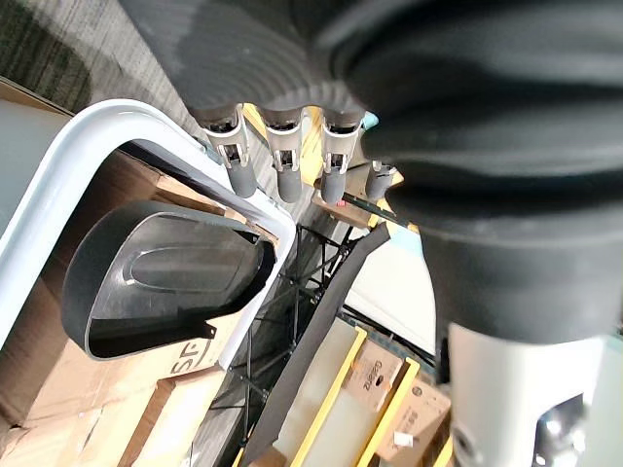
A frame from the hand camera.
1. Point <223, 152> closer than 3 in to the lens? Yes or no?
No
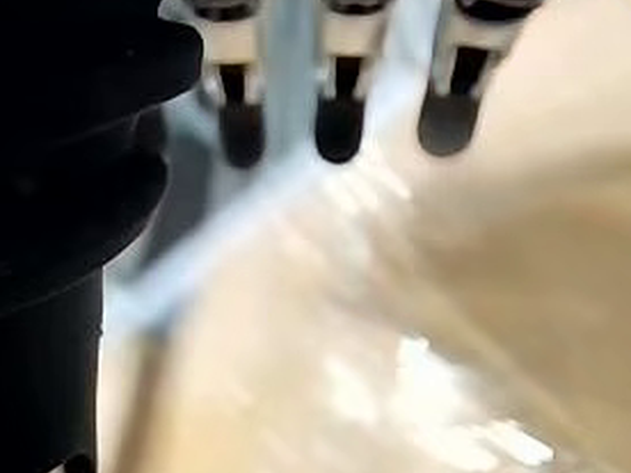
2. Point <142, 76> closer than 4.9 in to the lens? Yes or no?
Yes
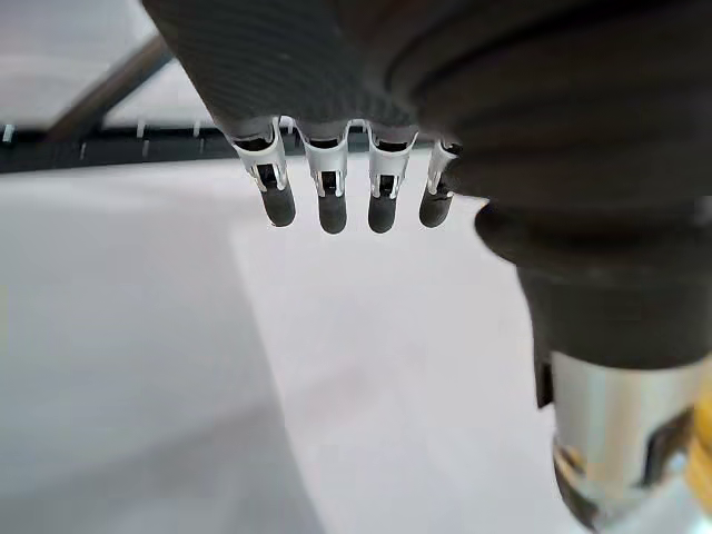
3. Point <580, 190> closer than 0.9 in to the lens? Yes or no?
No
